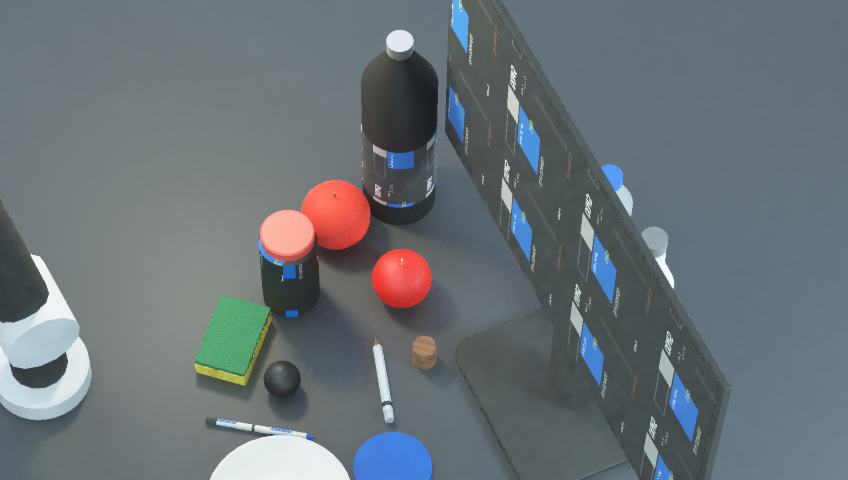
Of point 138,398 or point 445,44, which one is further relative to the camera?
point 445,44

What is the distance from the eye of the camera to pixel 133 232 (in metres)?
3.007

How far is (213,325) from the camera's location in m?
2.907

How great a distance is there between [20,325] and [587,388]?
2.101 ft

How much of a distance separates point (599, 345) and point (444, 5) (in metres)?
0.712

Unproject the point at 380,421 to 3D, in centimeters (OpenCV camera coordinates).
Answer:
(-5.0, 20.8, 287.4)

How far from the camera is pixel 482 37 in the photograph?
2.633 meters

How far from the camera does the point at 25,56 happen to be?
314.5 centimetres

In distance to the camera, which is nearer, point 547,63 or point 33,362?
point 33,362

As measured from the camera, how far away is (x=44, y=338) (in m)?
2.741

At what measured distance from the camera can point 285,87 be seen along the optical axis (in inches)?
122.97

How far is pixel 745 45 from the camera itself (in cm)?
316.6

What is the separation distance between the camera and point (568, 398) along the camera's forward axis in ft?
9.382

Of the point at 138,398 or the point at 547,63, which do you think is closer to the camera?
the point at 138,398

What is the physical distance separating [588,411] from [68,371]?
59.7 centimetres

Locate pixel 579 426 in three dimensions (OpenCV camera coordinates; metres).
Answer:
(0.178, 0.213, 2.862)

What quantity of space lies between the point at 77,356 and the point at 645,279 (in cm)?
77.3
